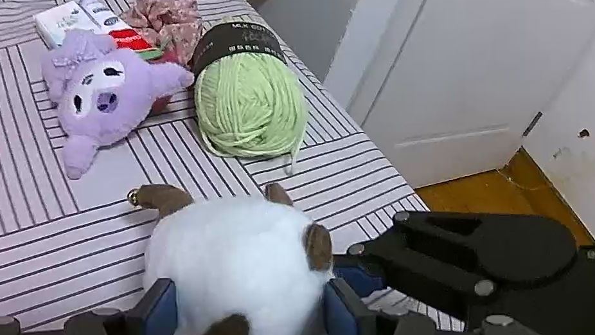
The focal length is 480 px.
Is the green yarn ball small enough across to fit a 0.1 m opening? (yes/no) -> Yes
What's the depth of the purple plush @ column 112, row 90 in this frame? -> The picture puts the purple plush @ column 112, row 90 at a depth of 0.318 m.
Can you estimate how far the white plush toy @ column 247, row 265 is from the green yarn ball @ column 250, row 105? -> The real-world distance between the green yarn ball @ column 250, row 105 and the white plush toy @ column 247, row 265 is approximately 0.196 m.
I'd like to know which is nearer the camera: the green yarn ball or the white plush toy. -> Measured from the camera, the closer of the green yarn ball and the white plush toy is the white plush toy.
